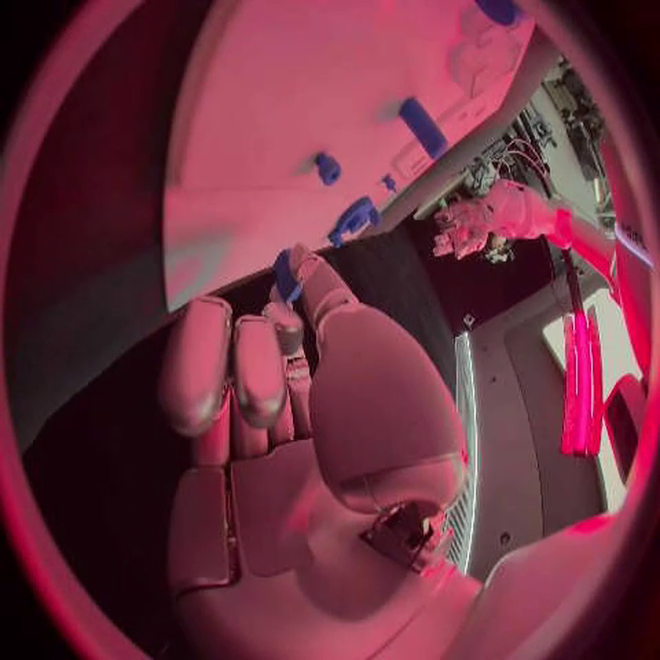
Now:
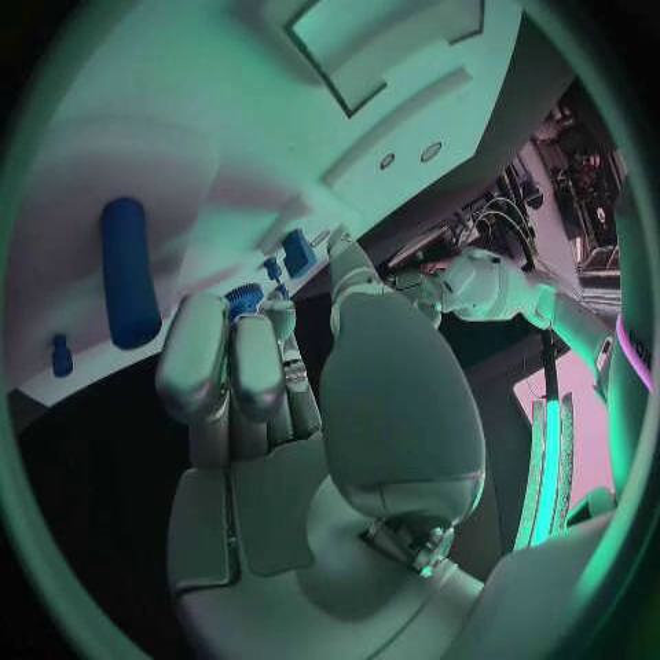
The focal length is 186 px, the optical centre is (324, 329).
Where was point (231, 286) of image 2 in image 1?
[360, 194]
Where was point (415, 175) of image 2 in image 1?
[468, 124]
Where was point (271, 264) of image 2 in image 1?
[389, 178]
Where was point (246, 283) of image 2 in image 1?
[364, 196]
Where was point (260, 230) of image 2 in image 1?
[401, 148]
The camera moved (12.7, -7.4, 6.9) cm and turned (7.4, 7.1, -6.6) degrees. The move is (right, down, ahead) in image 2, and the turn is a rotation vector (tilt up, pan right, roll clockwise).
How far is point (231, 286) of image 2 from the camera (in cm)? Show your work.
Match in image 1: (360, 194)
Lens distortion: too large to triangulate
Estimated depth ≈ 17.3 cm
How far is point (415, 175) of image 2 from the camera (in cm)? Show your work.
Match in image 1: (468, 124)
Lens distortion: too large to triangulate
Estimated depth ≈ 14.8 cm
